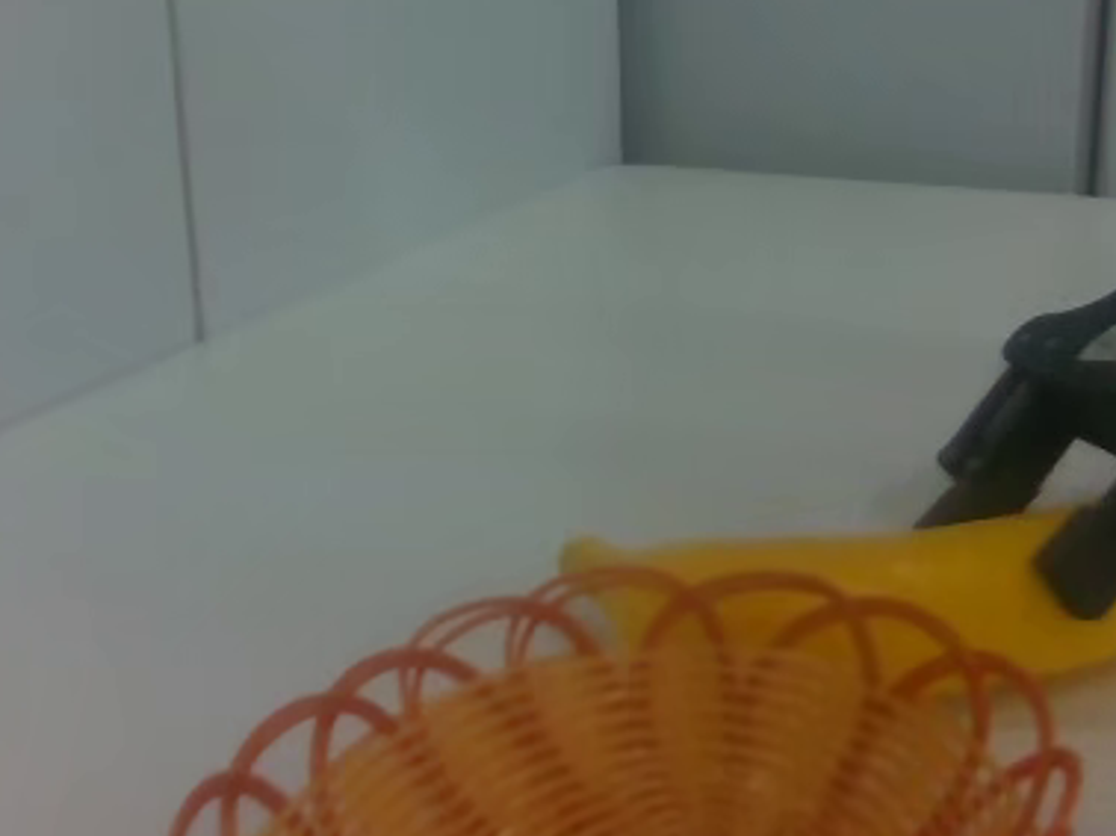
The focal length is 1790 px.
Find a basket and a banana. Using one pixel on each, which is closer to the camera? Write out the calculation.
Basket: at (642, 790), depth ≈ 36.5 cm
Banana: at (966, 574), depth ≈ 42.5 cm
Depths: 36.5 < 42.5
Answer: basket
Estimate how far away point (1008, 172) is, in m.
0.954
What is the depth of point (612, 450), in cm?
60.4
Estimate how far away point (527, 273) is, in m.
0.828
